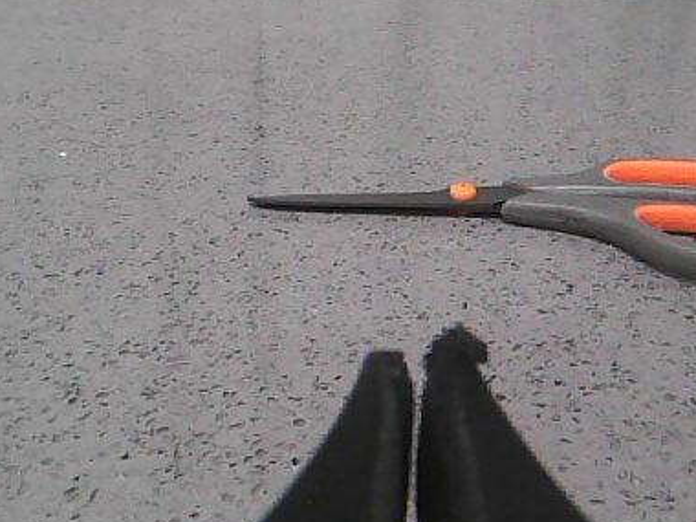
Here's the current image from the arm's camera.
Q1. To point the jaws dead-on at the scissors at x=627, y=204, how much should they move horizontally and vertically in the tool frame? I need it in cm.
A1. right 7.9 centimetres and down 5.9 centimetres

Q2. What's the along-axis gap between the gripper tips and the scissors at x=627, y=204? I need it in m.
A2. 0.204 metres

